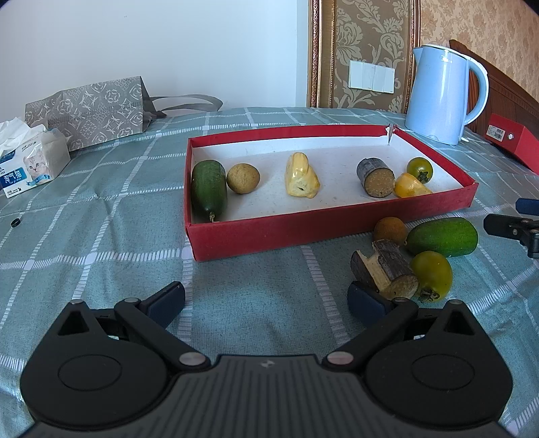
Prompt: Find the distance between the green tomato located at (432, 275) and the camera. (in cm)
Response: 13.2 cm

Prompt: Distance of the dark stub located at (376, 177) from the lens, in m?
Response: 0.234 m

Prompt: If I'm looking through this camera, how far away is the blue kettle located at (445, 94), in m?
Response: 0.411 m

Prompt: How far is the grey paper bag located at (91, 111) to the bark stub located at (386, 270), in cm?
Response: 54.1 cm

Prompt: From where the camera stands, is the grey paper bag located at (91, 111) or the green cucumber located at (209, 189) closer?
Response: The green cucumber

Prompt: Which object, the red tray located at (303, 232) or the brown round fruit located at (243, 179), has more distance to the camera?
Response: The brown round fruit

